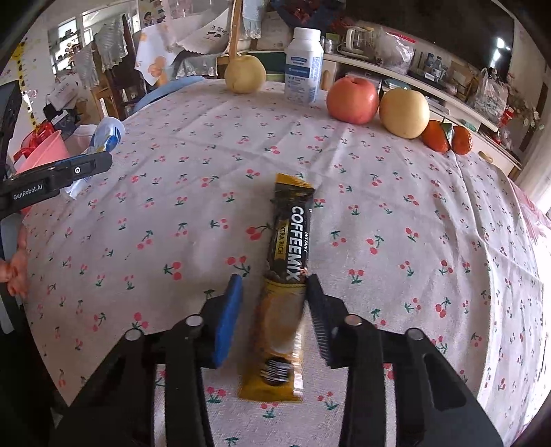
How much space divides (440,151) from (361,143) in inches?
5.80

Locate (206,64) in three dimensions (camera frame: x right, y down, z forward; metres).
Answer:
(-0.468, -1.086, 1.041)

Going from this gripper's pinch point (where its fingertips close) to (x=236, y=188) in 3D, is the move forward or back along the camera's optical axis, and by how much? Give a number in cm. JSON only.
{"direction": "forward", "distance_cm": 4.9}

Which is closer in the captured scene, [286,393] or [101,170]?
[286,393]

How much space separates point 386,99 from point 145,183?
32.5 centimetres

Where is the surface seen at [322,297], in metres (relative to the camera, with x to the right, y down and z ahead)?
(0.021, 0.032, 0.094)

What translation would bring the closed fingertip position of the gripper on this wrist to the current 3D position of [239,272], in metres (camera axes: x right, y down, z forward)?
(-0.025, -0.008, 0.003)

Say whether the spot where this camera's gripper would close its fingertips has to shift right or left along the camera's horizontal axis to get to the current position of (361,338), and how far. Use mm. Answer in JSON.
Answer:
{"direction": "right", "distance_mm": 29}

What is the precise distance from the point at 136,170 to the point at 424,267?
0.981 ft

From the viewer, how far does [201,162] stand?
204 mm

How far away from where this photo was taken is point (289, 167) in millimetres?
197

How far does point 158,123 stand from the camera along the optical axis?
27.1 cm

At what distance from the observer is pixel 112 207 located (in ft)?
0.543

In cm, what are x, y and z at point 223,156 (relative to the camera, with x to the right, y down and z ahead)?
(-5.6, -7.5, 20.8)

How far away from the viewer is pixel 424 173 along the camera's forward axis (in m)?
0.205

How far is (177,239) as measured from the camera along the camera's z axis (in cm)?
14.6

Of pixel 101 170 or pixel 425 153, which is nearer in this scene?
pixel 101 170

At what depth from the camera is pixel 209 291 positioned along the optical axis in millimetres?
123

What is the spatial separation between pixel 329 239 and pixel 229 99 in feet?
1.023

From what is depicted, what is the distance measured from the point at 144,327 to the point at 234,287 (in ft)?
0.232

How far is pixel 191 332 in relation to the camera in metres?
0.067

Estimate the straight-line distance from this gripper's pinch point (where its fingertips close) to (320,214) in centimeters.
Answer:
6.7

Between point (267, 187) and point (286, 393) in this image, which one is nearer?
point (286, 393)

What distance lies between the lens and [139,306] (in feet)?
0.371

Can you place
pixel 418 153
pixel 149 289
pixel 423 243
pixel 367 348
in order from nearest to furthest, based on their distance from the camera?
pixel 367 348 < pixel 149 289 < pixel 423 243 < pixel 418 153

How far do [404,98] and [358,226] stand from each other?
0.714 feet

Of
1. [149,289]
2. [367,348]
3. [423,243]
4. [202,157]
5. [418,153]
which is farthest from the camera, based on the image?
[418,153]
